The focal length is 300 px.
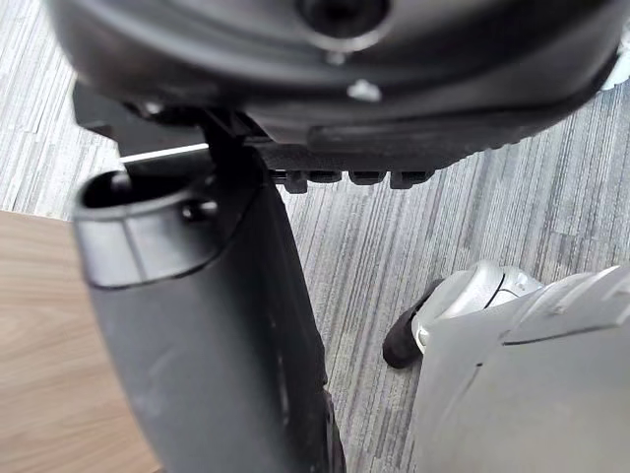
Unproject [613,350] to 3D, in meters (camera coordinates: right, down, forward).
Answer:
(0.119, 0.044, 0.119)

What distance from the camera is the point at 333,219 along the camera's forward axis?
630mm

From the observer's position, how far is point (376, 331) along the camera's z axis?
0.585 meters

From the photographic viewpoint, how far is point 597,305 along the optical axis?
0.145 meters

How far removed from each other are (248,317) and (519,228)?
592mm

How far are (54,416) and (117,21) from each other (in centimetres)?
53.0

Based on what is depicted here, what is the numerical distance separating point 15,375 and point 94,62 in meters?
0.471

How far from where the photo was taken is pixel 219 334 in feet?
0.172

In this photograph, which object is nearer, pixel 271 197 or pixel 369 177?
pixel 271 197

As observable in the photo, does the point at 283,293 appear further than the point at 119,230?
Yes

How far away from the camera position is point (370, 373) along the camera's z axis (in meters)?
0.583

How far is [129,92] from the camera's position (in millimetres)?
47

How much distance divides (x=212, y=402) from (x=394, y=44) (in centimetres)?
6.6

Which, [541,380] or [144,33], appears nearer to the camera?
[144,33]

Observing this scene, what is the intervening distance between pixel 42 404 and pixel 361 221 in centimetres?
55.5

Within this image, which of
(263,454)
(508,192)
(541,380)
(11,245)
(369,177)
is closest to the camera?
(263,454)

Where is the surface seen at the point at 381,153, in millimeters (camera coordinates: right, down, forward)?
(14, -20, 68)

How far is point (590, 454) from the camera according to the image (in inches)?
4.02

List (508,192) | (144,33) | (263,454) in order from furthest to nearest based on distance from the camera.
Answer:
(508,192) → (263,454) → (144,33)

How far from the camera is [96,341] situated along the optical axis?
0.428 meters

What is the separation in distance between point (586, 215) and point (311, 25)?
0.637 metres

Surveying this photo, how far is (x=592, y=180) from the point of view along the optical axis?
1.625 feet

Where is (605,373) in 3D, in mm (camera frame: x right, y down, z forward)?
(112, 52, 115)
